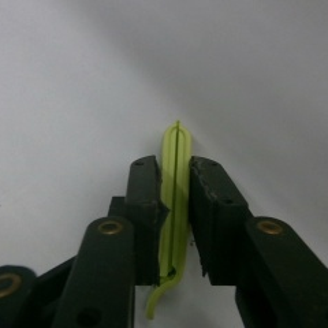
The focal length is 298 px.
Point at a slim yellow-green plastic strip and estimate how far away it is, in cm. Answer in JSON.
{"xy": [175, 190], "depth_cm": 9.2}
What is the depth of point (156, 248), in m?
0.076
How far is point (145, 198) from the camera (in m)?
0.075
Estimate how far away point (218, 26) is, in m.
0.131
